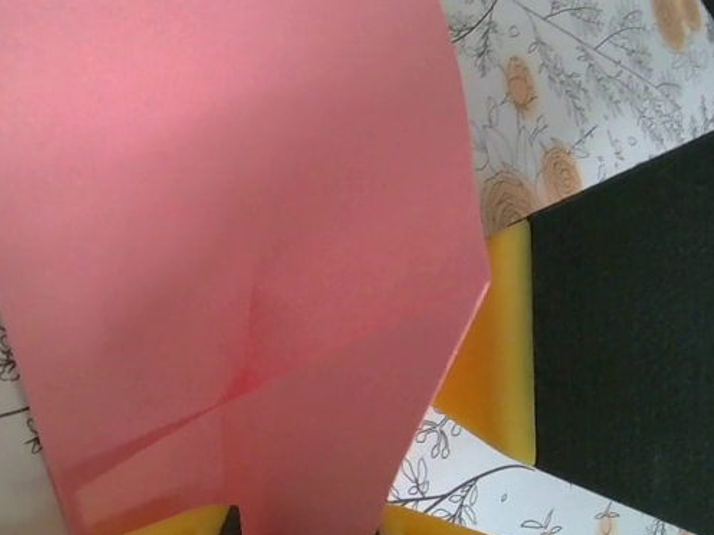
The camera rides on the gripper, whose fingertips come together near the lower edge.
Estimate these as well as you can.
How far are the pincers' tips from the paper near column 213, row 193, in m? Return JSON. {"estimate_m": 0.068}
